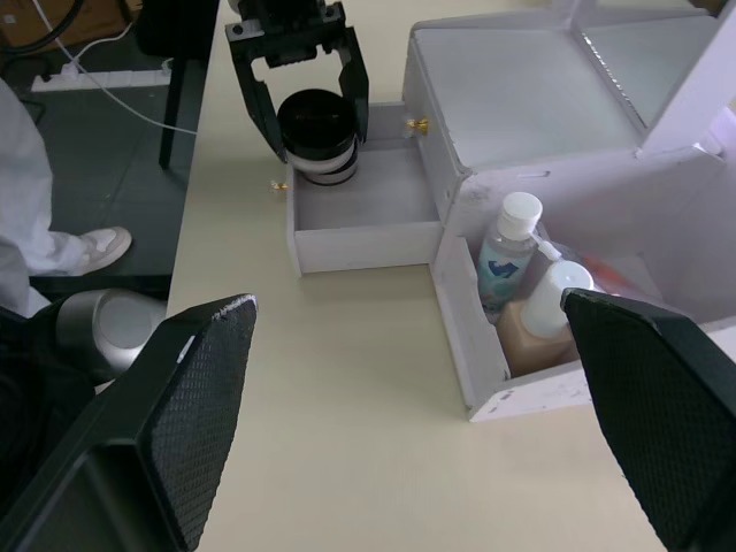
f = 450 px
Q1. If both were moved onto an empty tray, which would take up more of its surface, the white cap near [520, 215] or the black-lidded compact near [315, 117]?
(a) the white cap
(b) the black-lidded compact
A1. (b)

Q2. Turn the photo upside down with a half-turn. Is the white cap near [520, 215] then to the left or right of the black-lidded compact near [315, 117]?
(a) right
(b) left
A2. (b)

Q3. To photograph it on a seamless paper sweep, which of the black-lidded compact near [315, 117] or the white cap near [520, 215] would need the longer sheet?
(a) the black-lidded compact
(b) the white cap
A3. (a)

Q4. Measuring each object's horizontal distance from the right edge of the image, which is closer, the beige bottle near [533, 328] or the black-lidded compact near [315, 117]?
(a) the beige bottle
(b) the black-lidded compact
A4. (a)

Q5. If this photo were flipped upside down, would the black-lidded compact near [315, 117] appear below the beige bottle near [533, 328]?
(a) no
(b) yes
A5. (b)

